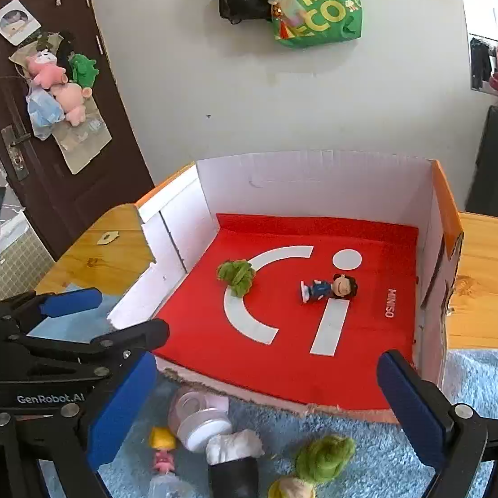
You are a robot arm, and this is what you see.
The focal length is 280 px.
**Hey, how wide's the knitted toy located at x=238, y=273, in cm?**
3.7

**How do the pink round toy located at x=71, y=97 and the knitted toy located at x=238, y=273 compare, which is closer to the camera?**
knitted toy

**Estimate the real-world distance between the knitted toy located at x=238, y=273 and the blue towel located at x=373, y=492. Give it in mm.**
229

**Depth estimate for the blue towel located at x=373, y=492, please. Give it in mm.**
129

